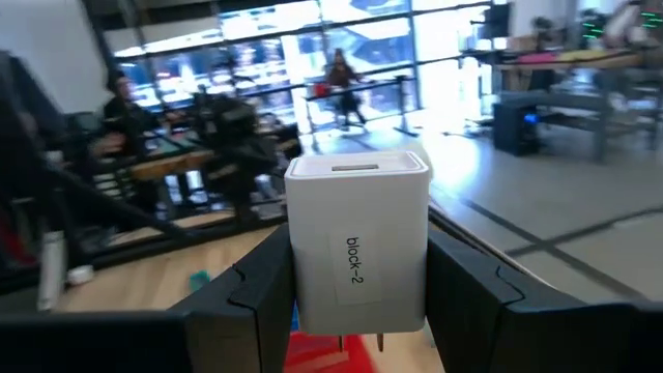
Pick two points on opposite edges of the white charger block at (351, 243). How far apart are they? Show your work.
Physical size: about 3.5 cm
Opposite edges: (294, 247), (426, 240)
Apparent size = sqrt((426 - 294)^2 + (247 - 240)^2) = 132 px
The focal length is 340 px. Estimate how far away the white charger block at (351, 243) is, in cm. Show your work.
Distance from the camera = focal length * physical size / apparent size = 340 * 3.5 / 132 = 9.0 cm
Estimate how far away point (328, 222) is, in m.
0.087
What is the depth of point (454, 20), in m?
4.306
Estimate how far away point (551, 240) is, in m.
1.909
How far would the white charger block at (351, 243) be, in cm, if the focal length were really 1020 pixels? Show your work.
Distance from the camera = focal length * physical size / apparent size = 1020 * 3.5 / 132 = 27.0 cm
